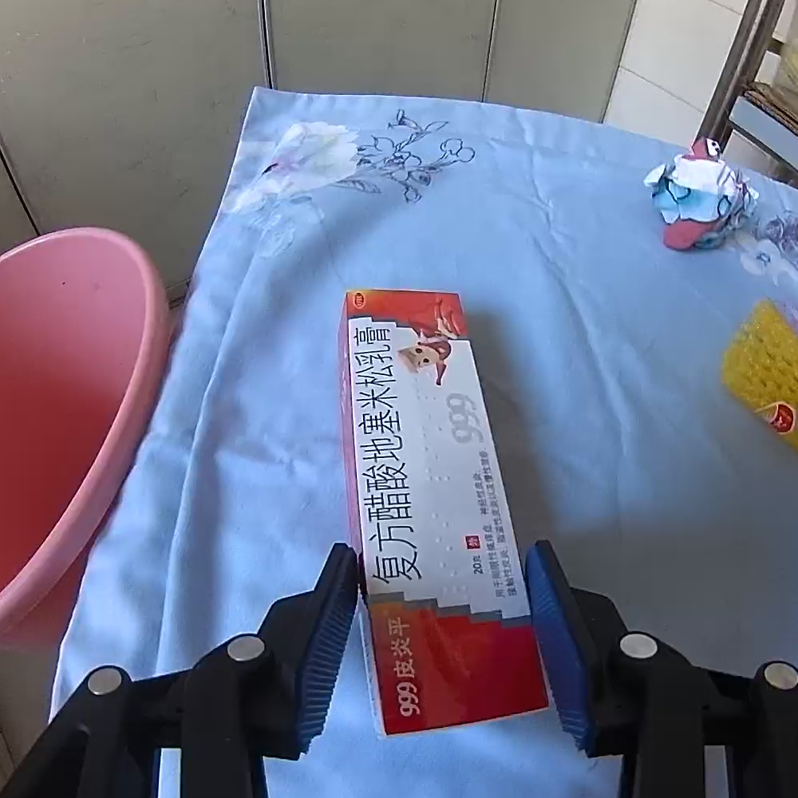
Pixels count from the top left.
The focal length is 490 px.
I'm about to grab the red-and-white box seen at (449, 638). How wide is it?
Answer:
About 4.0 cm.
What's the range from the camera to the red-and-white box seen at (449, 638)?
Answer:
About 11.1 cm.
